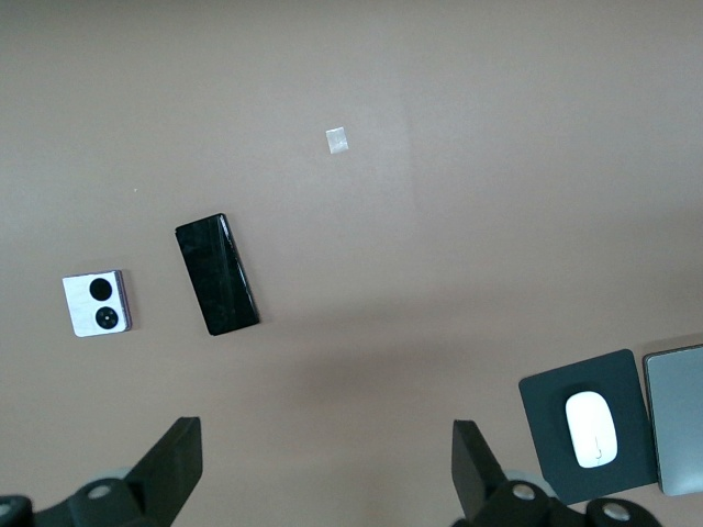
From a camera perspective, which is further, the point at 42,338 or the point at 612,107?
the point at 42,338

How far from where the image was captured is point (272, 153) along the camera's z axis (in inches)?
21.96

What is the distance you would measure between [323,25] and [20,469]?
0.759m

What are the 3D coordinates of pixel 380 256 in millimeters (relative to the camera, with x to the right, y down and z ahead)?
(34, -16, 572)

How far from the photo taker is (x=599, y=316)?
0.576 meters

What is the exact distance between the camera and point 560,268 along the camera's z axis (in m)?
0.569

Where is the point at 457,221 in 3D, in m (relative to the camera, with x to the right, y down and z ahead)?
(0.136, -0.062, 0.564)

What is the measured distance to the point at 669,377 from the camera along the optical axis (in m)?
0.576

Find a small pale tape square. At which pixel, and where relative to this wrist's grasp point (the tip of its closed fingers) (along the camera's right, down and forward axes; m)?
(337, 141), offset (-0.012, -0.228, 0.390)

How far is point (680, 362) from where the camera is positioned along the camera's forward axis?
0.573 m

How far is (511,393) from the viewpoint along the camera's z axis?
23.31 inches

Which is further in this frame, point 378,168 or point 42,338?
point 42,338

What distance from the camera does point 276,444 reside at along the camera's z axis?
610 mm

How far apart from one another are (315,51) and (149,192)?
28.7 centimetres

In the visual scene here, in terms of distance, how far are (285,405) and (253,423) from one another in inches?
2.12

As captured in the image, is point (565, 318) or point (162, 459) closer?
point (162, 459)

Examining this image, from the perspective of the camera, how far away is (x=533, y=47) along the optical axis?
532 millimetres

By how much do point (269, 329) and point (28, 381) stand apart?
0.361 metres
